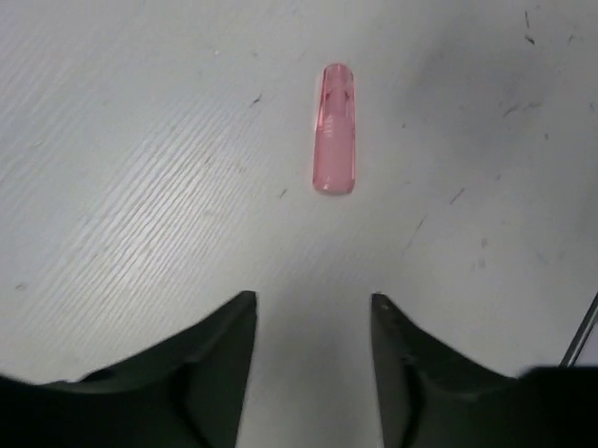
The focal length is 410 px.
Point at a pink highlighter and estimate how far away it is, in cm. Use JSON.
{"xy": [336, 143], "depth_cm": 26.7}
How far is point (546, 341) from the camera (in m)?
0.313
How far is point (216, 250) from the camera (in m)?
0.259
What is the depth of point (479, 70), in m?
0.303
